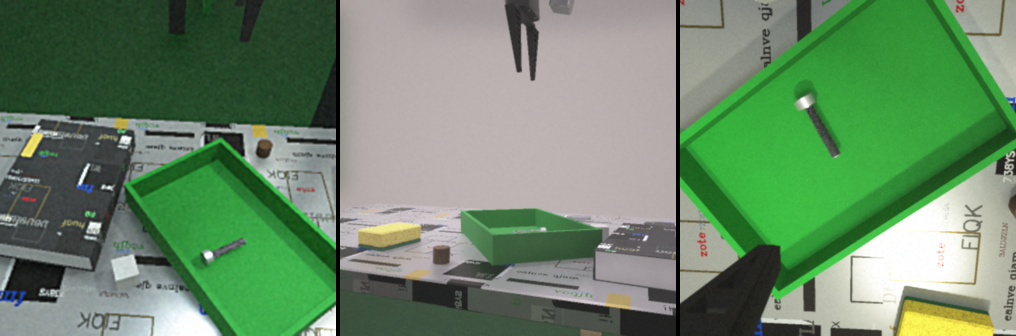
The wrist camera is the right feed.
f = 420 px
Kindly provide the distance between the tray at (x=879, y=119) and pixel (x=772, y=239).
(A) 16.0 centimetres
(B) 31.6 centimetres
A
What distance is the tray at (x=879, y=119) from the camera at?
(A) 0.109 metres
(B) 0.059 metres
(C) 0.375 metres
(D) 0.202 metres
C
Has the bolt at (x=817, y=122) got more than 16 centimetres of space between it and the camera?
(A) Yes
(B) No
A
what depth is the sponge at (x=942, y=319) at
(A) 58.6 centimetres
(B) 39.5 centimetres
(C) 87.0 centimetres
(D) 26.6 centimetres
B
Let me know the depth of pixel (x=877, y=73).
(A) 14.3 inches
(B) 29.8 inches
A
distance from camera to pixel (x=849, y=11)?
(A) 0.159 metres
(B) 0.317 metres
B
